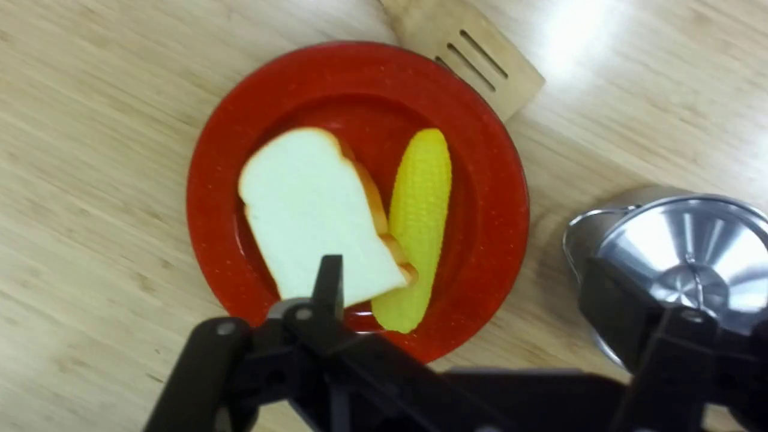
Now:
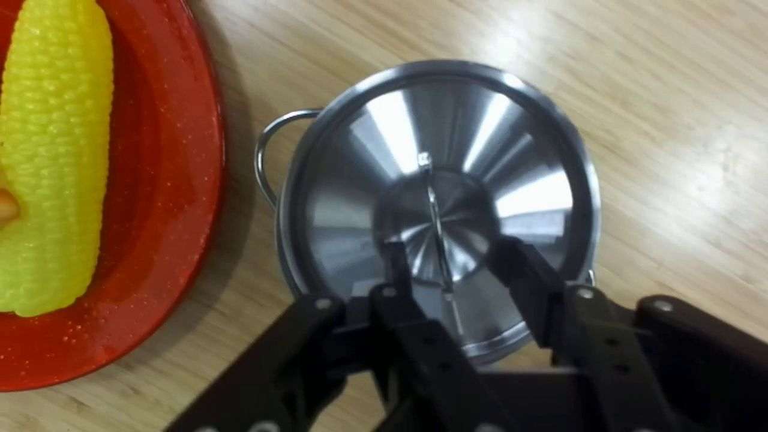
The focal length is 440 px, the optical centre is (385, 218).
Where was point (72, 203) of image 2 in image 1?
[434, 265]
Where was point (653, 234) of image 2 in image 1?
out of view
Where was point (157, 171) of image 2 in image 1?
[468, 238]
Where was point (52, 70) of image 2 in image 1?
[431, 190]
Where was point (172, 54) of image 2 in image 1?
[494, 171]
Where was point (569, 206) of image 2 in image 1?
out of view
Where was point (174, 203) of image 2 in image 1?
[485, 259]
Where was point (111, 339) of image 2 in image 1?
[439, 344]
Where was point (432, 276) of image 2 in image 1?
hidden
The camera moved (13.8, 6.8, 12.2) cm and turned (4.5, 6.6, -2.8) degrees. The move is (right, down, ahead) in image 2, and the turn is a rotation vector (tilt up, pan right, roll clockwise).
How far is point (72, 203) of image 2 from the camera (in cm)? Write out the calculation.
Same point in image 1: (434, 265)
Lens distortion: small
Without the rotation = (434, 265) rotated by (-4.5, -6.6, 2.8) degrees = (380, 301)
Parallax in x = 380 - 72 = 308 px
Pixels from centre = 380 - 385 = -5 px
Depth = (focal length * move right - pixels from centre * move ahead) / parallax = (440 * 13.8 - (-5) * 12.2) / 308 = (6072 - (-61)) / 308 = 6133 / 308 = 19.9 cm
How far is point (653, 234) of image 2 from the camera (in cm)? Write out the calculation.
Same point in image 1: out of view, so can't triangulate
Estimated depth: about 22.0 cm
